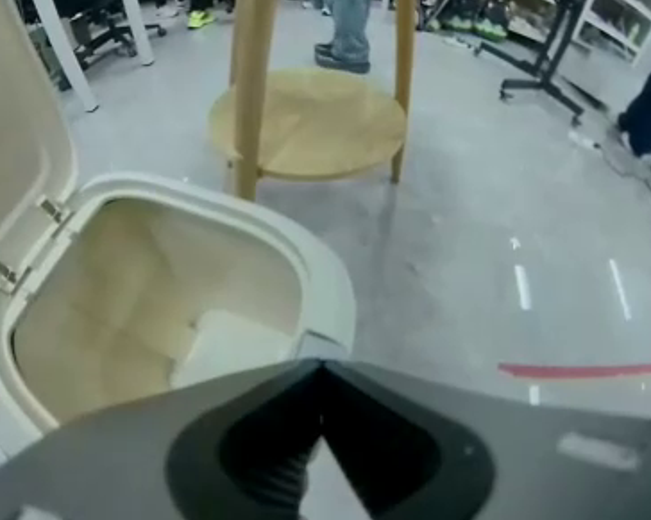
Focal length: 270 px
(1) i need the depth for point (149, 16)
Tell me briefly.
Solution: Approximately 138.8 centimeters.
(2) Does point (95, 86) fall at a range of less than 60 centimeters from the camera?
Solution: no
(3) Of point (88, 65) and point (503, 68), which lies nearer to the camera? Tell me briefly.
Solution: Pretty sure it's point (88, 65).
(4) i need the depth for point (399, 168)
Tell me briefly.
Solution: Depth: 68.5 centimeters.
(5) I'd like to know which is nearer the camera: point (304, 111) or point (170, 0). Tell me briefly.
Solution: Point (304, 111), I think.
(6) Could you tell me how far apart point (399, 168) and point (304, 111) really are? Tell me briefly.
Solution: That's roughly 36.0 centimeters.
